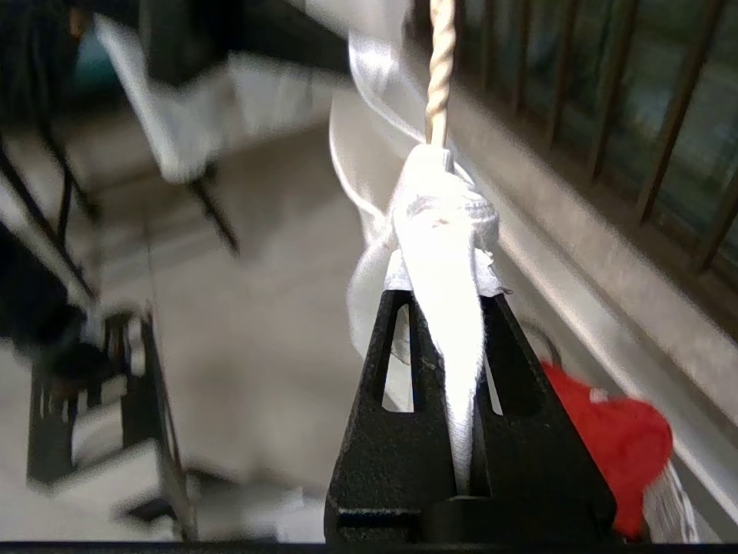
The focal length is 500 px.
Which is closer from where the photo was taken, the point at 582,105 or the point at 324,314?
the point at 582,105

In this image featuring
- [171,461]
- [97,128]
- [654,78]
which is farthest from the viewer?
[97,128]

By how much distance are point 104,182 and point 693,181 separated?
1766 millimetres

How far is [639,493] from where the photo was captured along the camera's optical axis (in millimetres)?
563

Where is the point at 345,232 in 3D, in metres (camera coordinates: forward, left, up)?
(1.433, 0.066, 0.127)

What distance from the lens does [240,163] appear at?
175.9cm

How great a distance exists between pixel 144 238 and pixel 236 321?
511mm

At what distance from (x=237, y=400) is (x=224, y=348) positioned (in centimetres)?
15.7

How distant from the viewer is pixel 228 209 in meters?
1.60

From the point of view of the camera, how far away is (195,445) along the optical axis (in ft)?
3.55

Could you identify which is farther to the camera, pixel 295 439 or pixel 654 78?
pixel 295 439

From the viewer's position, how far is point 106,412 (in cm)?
60.6

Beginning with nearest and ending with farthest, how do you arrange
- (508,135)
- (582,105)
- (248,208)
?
(582,105) → (508,135) → (248,208)

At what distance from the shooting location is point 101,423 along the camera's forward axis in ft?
1.97

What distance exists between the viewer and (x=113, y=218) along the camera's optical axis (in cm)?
168.3

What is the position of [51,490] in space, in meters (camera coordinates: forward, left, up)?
(0.544, 0.337, -0.227)

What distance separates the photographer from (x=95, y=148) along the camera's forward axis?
1952 mm

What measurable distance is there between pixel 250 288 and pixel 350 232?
0.32m

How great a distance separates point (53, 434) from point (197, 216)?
43.05 inches

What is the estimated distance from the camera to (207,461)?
105.5 centimetres

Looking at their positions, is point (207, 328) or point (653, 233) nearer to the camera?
point (653, 233)

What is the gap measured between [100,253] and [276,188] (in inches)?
22.52

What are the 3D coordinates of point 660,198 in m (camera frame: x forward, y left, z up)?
(0.790, -0.479, 0.128)
